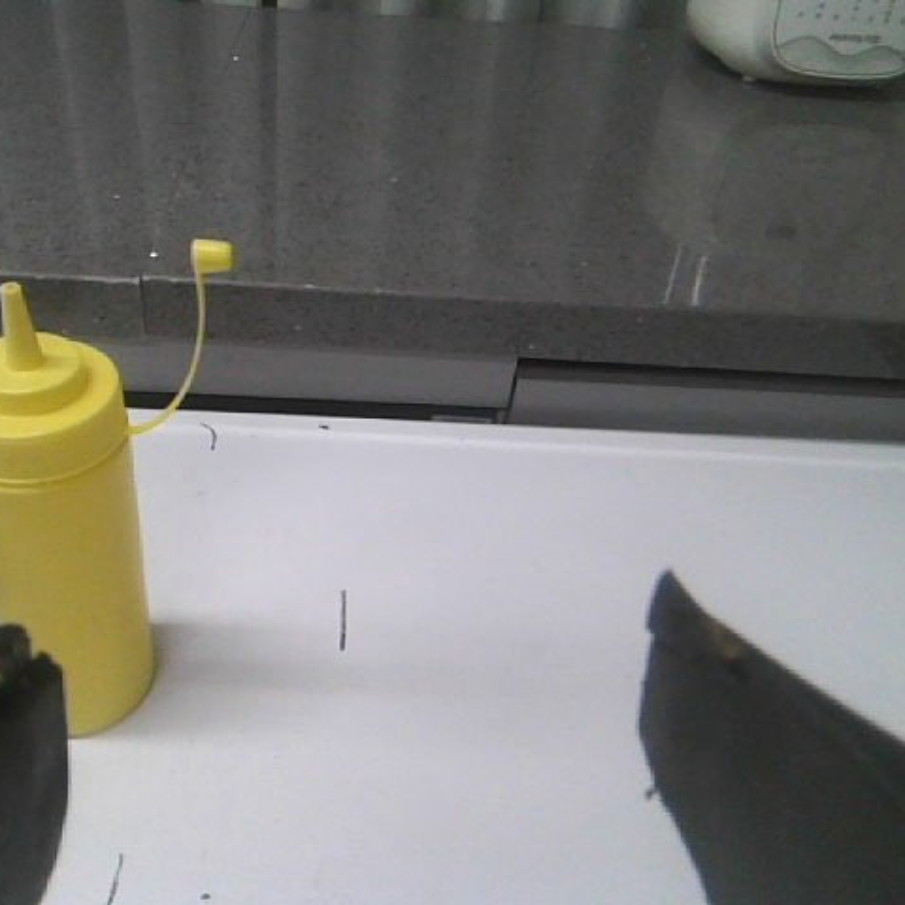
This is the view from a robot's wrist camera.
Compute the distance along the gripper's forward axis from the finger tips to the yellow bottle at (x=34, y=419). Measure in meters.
~0.187 meters.
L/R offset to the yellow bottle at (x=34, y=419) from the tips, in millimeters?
Left 100 millimeters.
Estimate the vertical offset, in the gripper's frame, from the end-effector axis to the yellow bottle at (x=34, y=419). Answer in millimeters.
Down 32 millimeters.
